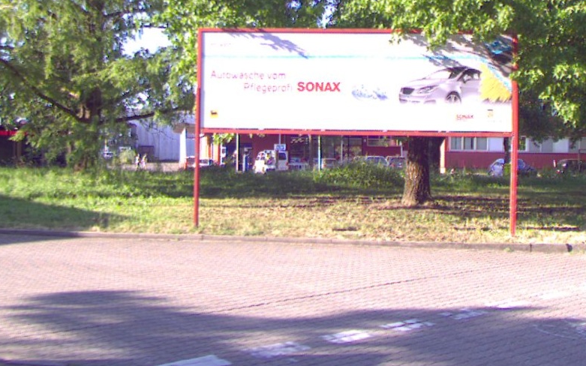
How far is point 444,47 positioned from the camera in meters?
11.8

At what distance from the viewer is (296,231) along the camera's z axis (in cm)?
1169

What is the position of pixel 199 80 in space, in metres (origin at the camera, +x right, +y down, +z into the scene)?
(-1.53, -1.60, 12.06)

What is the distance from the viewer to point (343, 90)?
11945 millimetres

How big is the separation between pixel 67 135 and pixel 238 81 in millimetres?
7416

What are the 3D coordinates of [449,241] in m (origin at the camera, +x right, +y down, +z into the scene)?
(2.36, 0.85, 11.28)

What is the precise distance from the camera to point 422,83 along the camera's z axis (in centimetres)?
1184

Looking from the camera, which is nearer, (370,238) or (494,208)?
(370,238)

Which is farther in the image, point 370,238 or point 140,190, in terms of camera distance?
point 140,190

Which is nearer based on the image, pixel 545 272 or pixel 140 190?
pixel 545 272

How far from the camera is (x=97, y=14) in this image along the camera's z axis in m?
20.0

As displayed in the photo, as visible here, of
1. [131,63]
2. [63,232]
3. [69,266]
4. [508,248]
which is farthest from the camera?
[131,63]

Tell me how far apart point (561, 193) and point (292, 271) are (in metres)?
13.2

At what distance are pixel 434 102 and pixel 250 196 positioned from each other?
6382 millimetres

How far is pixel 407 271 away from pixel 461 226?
3994 millimetres

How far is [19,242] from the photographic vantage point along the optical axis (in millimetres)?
10706

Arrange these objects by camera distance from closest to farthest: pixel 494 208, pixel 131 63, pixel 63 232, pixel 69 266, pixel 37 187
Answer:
pixel 69 266, pixel 63 232, pixel 494 208, pixel 37 187, pixel 131 63

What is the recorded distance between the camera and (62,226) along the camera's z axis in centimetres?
1191

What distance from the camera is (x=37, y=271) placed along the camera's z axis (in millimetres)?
8531

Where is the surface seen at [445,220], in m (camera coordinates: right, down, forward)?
(2.73, 0.65, 13.35)

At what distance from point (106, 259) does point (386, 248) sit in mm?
3959

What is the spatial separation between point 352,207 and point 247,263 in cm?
591

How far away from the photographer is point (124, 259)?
9.43 meters
